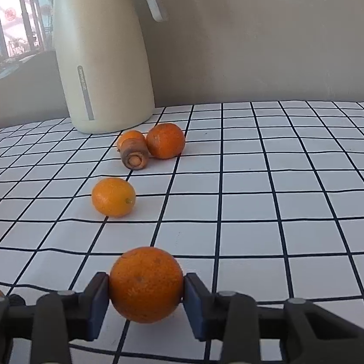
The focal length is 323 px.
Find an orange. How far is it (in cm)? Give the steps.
Location: (146, 284)
Endpoints: (146, 246), (146, 323)
Apparent size = 323 - 246 = 77 px
True size ~ 3.4 cm
Depth = focal length * true size / apparent size = 323 * 3.4 / 77 = 14.3 cm
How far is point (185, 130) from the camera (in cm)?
41.7
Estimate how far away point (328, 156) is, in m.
0.303
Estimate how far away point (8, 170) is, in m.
0.409
